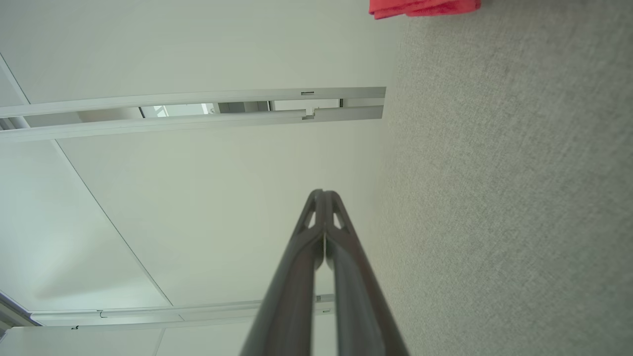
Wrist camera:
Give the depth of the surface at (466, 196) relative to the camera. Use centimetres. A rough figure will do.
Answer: 19 centimetres
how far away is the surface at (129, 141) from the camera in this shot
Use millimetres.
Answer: 710 millimetres
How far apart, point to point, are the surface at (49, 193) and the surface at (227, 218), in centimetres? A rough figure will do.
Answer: 59 centimetres
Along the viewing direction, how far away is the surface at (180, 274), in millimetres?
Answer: 1040 millimetres
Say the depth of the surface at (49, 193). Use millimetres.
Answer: 776 millimetres
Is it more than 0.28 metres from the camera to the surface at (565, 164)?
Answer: No
